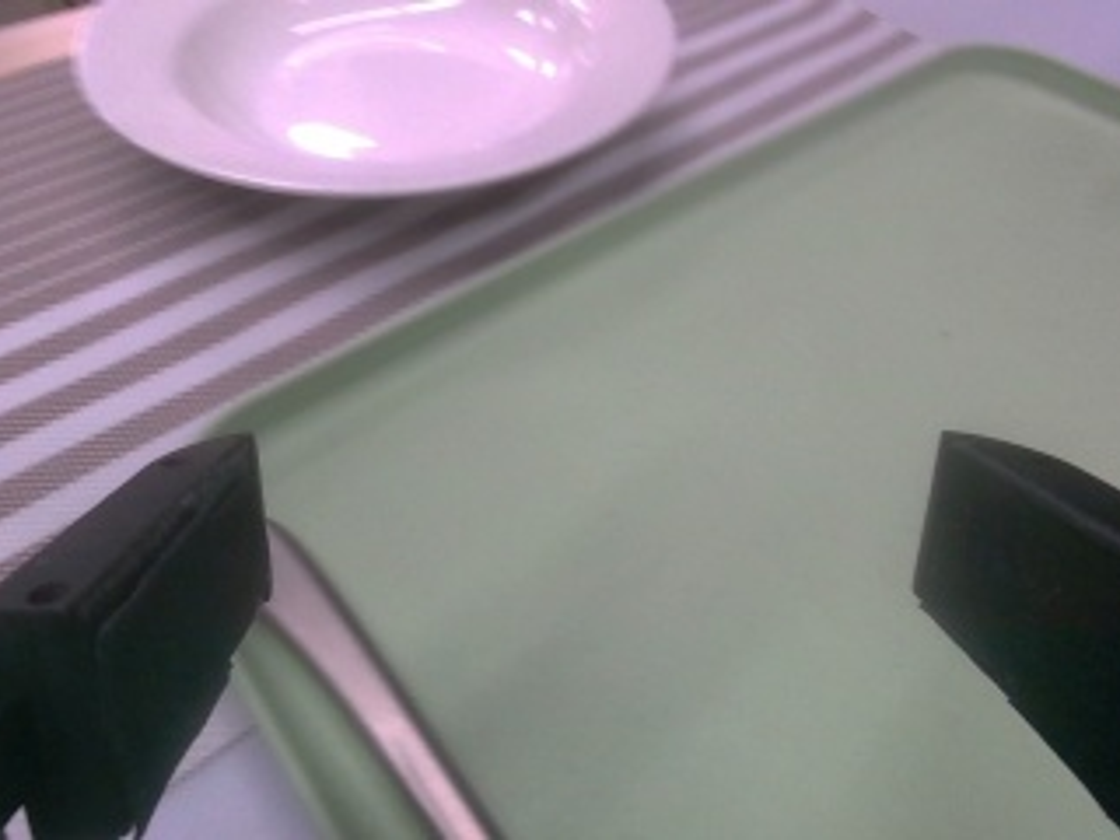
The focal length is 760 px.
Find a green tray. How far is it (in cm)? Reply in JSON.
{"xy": [600, 474], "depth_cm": 19.4}
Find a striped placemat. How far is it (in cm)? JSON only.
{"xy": [43, 295], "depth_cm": 23.3}
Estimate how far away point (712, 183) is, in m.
0.26
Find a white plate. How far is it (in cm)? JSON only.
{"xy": [327, 96], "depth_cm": 29.7}
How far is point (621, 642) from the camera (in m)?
0.17
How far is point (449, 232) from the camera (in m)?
0.26
